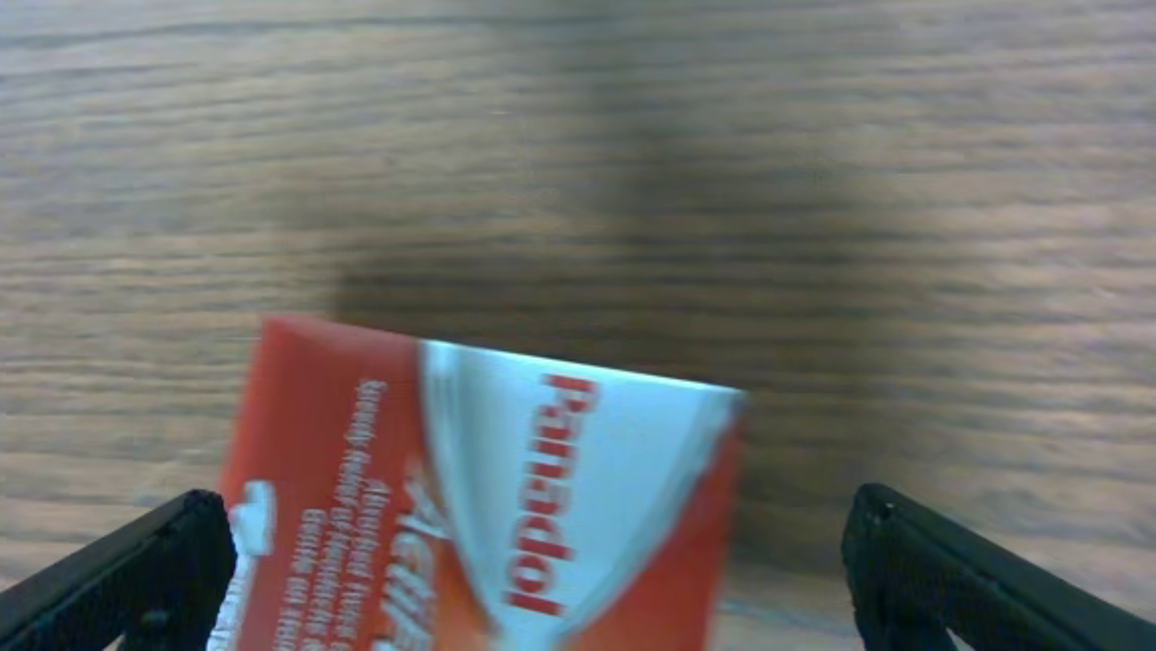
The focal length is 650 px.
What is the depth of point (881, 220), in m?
0.137
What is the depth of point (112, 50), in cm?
18.2
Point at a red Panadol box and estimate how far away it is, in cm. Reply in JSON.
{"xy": [480, 492], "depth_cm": 10.7}
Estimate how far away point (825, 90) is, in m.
0.145
